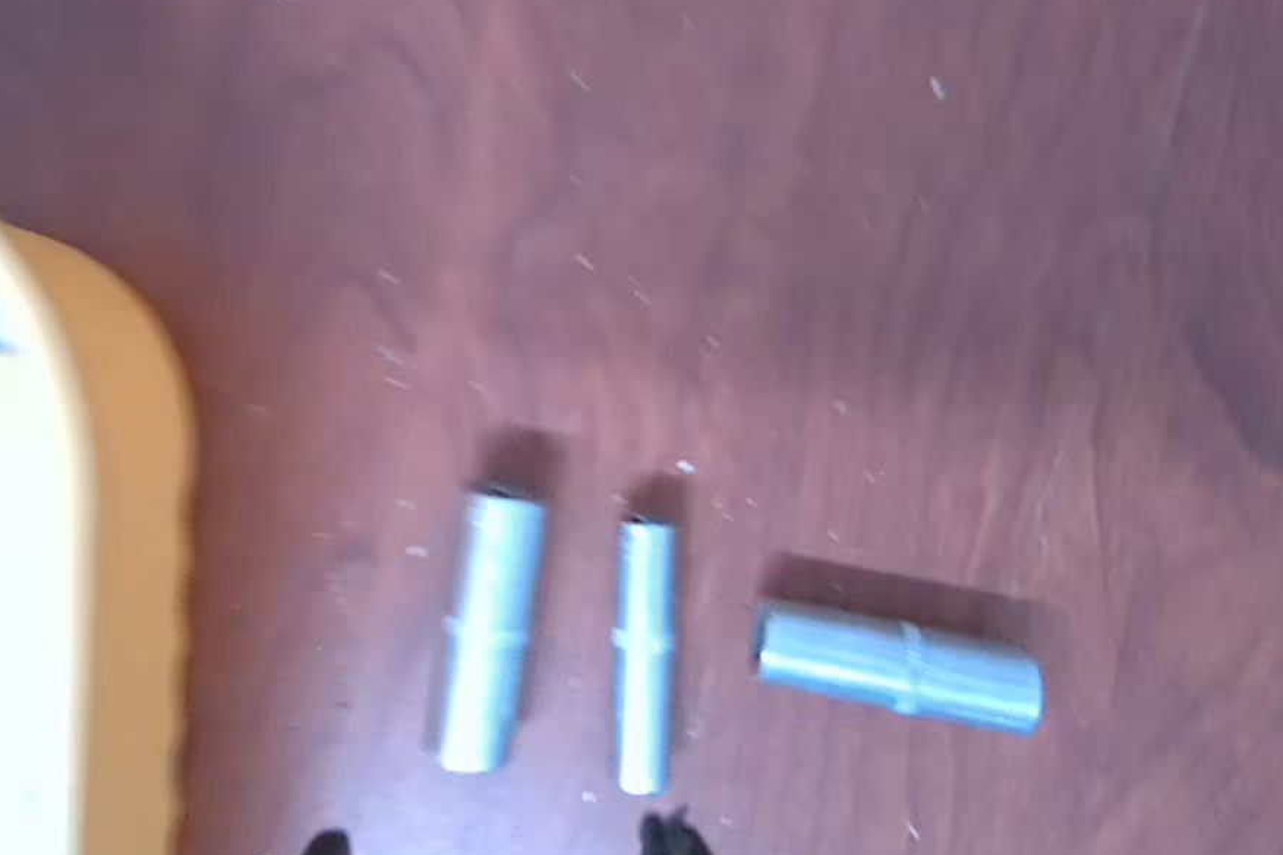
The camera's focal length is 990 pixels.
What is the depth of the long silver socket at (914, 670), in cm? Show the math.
Actual span ~ 4.9 cm
Endpoints: (757, 635), (1041, 700)
Span in pixels = sqrt((1041 - 757)**2 + (700 - 635)**2) = 291 px
Depth = focal length * actual span / span in pixels = 990 * 4.9 / 291 = 16.7 cm
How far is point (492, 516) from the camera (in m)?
0.181
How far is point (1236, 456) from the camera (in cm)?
17.8
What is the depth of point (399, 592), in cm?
19.7
